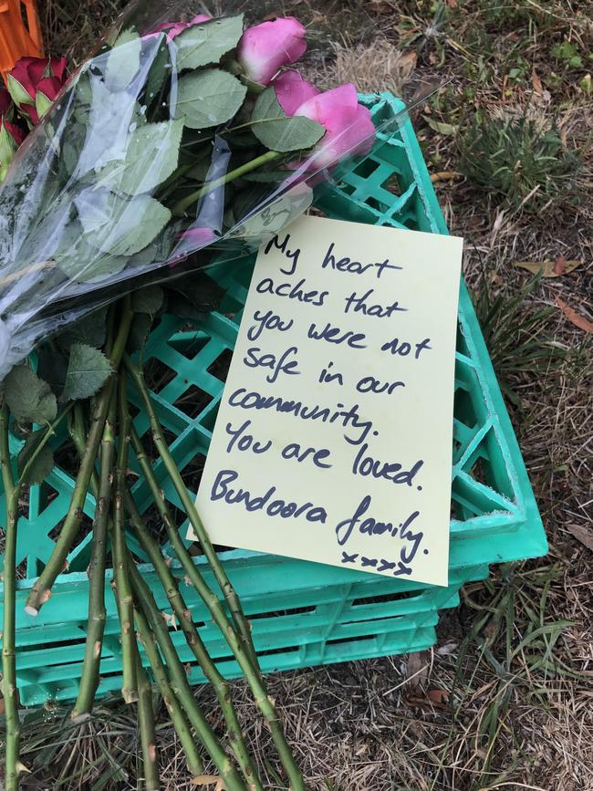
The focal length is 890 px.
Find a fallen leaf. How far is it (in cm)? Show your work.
Location: (548, 266)
Edges: (513, 265), (579, 265)
Size in pixels = 579 − 513 = 66 px
Real size ≈ 6.7 cm
Depth = focal length × real size / size in pixels = 890 × 6.7 / 66 = 90.3 cm
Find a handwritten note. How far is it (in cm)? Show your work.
Location: (342, 403)
Edges: (323, 562), (361, 225)
Size in pixels = √((361 − 323)² + (562 − 225)²) = 339 px
Real size ≈ 21.0 cm
Depth = focal length × real size / size in pixels = 890 × 21.0 / 339 = 55.1 cm
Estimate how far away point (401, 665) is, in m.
0.712
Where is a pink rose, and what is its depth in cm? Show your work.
Location: (329, 116)
Edges: (280, 75), (368, 152)
Size in pixels = √((368 − 280)² + (152 − 75)²) = 117 px
Real size ≈ 7.1 cm
Depth = focal length × real size / size in pixels = 890 × 7.1 / 117 = 54.0 cm
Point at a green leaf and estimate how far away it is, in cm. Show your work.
Location: (108, 127)
Edges: (93, 178), (117, 93)
Size in pixels = √((117 − 93)² + (178 − 93)²) = 88 px
Real size ≈ 5.0 cm
Depth = focal length × real size / size in pixels = 890 × 5.0 / 88 = 50.6 cm
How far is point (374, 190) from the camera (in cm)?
66.5
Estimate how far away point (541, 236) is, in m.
0.910
